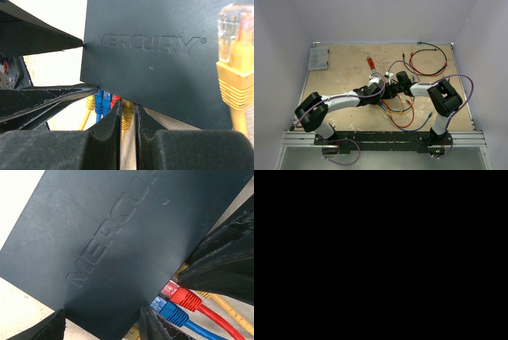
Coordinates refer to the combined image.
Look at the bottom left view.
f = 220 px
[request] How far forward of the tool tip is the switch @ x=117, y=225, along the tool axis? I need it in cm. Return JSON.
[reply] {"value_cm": 3.2}
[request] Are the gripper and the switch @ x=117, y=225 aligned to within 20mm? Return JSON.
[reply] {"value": false}
